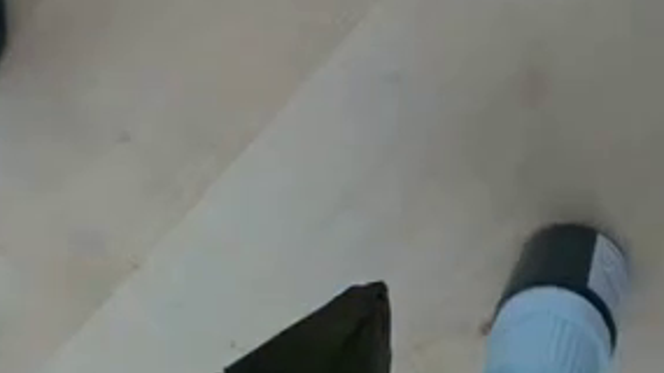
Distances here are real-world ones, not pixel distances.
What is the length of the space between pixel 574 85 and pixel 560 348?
0.142 feet

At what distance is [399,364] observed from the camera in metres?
0.148

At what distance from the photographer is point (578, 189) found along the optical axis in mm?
121

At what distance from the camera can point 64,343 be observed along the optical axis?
18.1 centimetres

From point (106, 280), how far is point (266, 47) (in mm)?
65

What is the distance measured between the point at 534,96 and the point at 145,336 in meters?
0.099

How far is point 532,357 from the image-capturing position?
3.77 inches

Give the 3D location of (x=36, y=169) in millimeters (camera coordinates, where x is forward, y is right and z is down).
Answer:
(165, -57, -4)

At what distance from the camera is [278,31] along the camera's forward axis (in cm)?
13.3

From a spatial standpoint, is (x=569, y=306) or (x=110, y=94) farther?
(x=110, y=94)

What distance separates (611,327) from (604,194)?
25 millimetres

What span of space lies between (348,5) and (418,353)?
6.6 centimetres

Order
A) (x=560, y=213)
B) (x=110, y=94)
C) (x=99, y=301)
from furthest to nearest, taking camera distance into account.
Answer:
(x=99, y=301) → (x=110, y=94) → (x=560, y=213)

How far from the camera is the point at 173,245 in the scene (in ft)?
0.521

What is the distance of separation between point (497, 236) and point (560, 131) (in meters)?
0.022

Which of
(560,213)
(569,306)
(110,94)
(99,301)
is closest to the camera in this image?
(569,306)

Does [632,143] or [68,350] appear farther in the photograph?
[68,350]

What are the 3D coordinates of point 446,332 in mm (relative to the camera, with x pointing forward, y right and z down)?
(141, 22, 27)

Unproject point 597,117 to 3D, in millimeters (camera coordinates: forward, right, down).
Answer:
(116, 42, -11)

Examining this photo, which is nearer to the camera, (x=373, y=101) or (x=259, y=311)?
(x=373, y=101)

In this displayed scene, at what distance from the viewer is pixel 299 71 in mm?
134

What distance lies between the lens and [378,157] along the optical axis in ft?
0.439

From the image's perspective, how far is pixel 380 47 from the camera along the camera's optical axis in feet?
0.415
